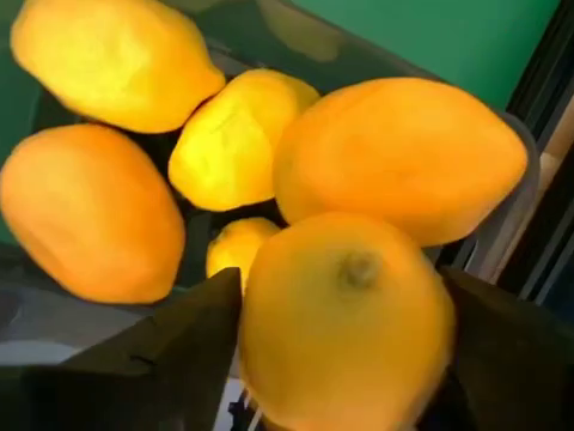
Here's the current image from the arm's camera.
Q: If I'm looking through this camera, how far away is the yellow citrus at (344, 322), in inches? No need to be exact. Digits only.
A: 3
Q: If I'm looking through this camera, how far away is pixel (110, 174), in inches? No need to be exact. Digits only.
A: 5
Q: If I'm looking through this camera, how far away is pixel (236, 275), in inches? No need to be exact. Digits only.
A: 4
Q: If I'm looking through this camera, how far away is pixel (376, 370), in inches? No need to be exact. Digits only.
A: 3
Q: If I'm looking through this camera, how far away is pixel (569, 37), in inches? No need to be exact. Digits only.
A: 7
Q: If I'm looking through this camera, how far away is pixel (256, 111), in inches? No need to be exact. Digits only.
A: 5
